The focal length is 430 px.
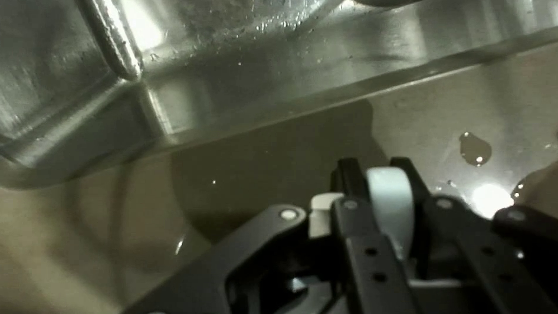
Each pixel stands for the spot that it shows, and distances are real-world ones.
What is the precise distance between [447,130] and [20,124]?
0.219m

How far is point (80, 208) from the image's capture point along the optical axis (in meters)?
0.206

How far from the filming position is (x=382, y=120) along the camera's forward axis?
183mm

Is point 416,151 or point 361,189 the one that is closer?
point 361,189

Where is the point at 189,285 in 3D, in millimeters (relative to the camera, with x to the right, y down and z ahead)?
(-19, 28, 95)

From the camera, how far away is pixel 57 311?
0.232 metres

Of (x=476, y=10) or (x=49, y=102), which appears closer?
(x=49, y=102)

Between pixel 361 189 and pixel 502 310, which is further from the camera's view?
pixel 361 189

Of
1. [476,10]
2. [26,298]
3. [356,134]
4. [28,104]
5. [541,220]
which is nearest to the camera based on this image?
[541,220]

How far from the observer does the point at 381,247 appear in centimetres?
9.7

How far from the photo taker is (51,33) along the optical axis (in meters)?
0.292

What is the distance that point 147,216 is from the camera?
20.6 centimetres

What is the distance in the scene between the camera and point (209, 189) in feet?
0.654

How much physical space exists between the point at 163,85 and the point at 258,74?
0.259ft

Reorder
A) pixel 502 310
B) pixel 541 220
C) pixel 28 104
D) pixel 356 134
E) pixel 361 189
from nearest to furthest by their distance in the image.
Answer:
pixel 502 310
pixel 541 220
pixel 361 189
pixel 356 134
pixel 28 104

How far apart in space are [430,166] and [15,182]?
0.629 ft

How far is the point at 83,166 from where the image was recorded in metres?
0.214

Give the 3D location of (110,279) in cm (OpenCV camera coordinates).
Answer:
(-8.4, 6.1, 22.2)

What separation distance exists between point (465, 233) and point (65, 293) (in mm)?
203

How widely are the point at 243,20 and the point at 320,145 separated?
0.631ft

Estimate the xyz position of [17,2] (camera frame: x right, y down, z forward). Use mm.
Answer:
(-159, -94, 269)

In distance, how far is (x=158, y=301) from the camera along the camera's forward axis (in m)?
0.091

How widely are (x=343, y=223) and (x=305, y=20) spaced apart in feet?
0.849
